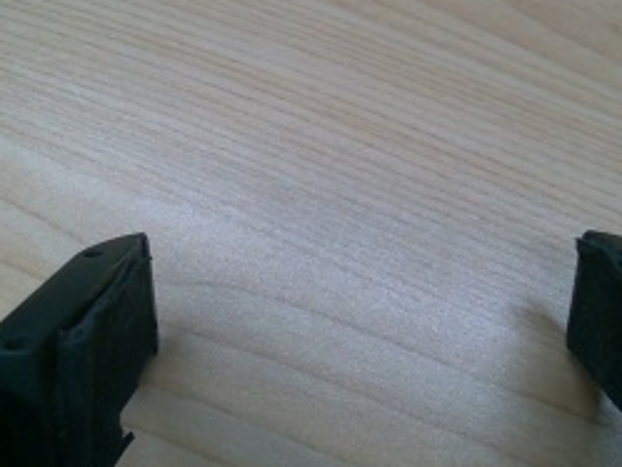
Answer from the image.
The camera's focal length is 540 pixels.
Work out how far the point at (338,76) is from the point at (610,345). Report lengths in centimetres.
about 8.8 centimeters
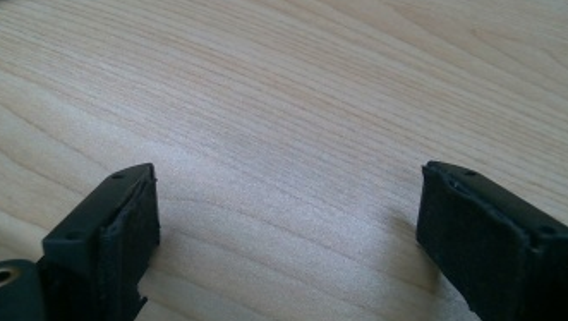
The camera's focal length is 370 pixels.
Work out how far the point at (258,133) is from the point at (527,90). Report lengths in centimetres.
about 9.8 centimeters
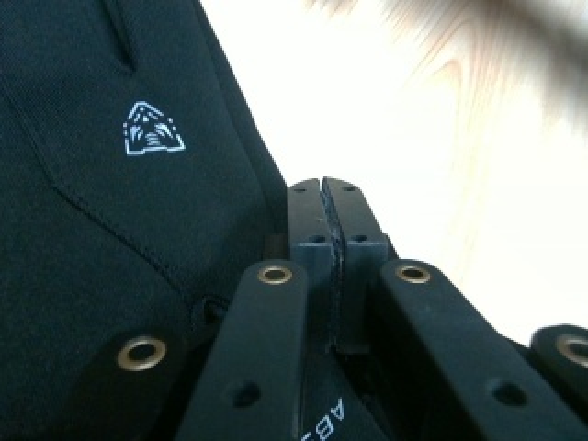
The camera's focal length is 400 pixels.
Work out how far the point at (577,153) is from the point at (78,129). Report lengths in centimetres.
about 23.1 centimeters
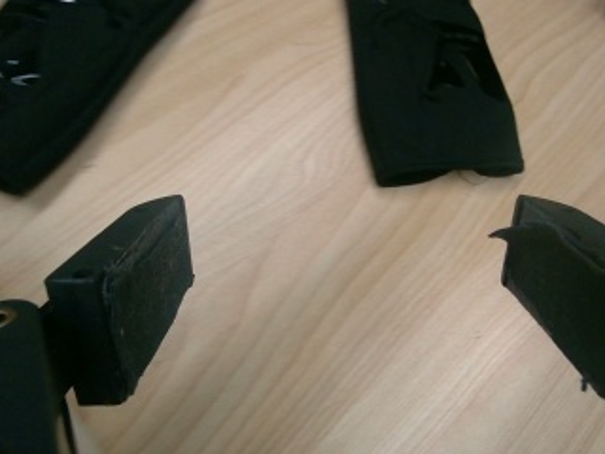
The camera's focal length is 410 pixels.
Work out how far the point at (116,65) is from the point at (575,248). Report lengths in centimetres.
about 24.4 centimeters
